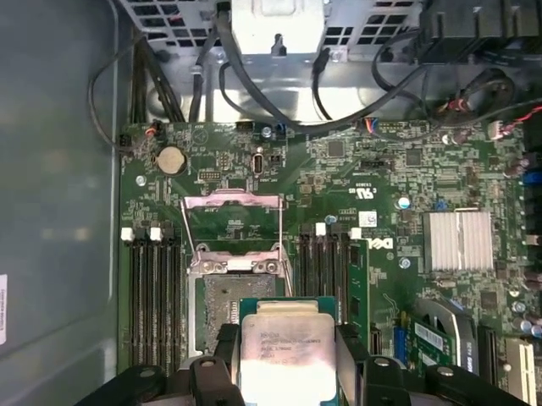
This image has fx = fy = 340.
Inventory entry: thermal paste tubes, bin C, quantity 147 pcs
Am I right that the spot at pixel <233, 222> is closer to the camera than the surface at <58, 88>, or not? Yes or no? no
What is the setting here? It is the inside of an open computer case with a circuit board mounted in it.
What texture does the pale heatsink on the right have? It has a ridged texture made of parallel fins.
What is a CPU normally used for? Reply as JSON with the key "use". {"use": "processing instructions in a computer"}
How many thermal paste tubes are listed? The inventory lists 147 pcs of thermal paste tubes.
